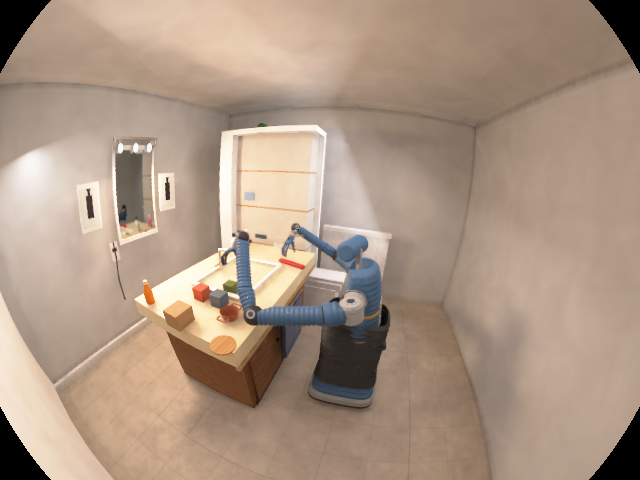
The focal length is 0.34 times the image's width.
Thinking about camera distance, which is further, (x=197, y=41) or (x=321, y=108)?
(x=321, y=108)

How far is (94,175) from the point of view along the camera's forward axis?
117.5 centimetres

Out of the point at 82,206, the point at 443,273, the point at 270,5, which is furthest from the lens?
the point at 443,273

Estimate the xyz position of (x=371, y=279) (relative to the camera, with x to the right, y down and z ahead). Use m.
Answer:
(0.281, 0.215, 1.149)

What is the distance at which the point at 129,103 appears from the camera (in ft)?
4.258

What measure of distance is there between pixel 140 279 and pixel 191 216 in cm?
114.7

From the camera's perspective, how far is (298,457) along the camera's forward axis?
96.0 centimetres

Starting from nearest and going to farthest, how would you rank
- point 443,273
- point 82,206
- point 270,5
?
point 270,5 < point 82,206 < point 443,273

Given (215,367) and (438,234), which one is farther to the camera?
(438,234)

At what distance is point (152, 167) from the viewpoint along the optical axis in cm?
180.3

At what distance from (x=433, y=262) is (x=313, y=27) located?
3042 millimetres

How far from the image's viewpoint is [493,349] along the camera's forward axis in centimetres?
135.4

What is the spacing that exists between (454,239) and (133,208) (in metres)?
3.984

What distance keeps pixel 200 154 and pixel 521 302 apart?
157.35 inches

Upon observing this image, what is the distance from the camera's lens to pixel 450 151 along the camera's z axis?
2358mm

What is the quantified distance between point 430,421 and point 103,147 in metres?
3.826

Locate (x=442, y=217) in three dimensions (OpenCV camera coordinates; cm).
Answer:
(167.0, -30.7, 263.2)

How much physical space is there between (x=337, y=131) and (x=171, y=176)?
7.236ft

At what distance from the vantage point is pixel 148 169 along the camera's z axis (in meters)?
1.761

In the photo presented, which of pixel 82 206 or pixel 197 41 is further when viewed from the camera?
pixel 82 206

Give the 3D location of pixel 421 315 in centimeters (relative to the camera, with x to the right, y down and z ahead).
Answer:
(143.3, 106.6, 271.5)

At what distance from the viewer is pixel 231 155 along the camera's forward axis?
2242mm

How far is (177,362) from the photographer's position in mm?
1589
